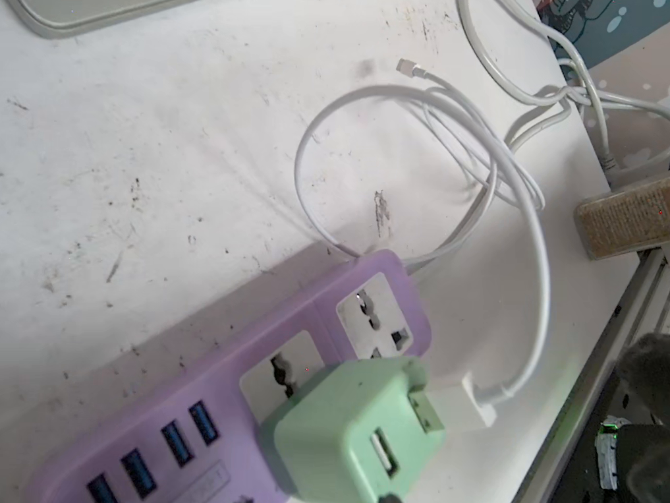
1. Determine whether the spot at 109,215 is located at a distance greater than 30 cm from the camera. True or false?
false
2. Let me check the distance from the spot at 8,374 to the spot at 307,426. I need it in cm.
approx 9 cm
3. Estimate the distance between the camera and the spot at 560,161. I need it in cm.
I'd say 43 cm.
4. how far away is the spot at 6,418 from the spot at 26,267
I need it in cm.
About 4 cm, straight-line.
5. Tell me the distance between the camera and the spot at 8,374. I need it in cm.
Somewhere near 13 cm.
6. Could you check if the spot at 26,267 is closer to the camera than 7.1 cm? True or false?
false
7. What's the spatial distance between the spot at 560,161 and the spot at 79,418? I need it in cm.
roughly 44 cm
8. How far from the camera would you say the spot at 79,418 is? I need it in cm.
The depth is 14 cm.
